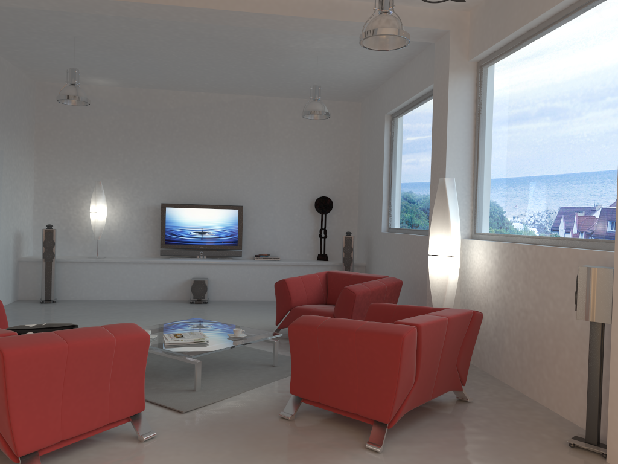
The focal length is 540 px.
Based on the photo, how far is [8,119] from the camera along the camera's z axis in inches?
303

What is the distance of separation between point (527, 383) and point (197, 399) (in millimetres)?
2580

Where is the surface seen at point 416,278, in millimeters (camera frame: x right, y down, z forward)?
(1348, 581, 6733)

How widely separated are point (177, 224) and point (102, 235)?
1.28 meters

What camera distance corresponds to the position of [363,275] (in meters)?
6.21

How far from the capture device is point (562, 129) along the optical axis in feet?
13.4

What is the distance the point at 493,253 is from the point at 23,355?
3807 mm

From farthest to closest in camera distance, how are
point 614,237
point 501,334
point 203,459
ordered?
point 501,334 → point 614,237 → point 203,459

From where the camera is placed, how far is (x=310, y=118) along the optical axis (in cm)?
717

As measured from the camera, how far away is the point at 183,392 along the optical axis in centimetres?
408

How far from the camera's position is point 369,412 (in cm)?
328

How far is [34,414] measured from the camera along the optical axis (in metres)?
2.70

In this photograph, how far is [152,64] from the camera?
7.63 meters

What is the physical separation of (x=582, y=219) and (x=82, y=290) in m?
7.24

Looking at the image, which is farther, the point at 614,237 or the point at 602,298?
the point at 614,237

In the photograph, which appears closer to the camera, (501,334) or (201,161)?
(501,334)

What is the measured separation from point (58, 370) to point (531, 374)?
3.39 m

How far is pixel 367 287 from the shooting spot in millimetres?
5588

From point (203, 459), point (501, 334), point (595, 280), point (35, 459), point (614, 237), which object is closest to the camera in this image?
point (35, 459)

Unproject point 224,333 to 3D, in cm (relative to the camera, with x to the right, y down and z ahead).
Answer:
(-77, 93, 488)

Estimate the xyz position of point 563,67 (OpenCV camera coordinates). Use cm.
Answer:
(195, -126, 410)

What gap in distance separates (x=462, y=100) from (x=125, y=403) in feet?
13.8

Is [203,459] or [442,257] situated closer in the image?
[203,459]
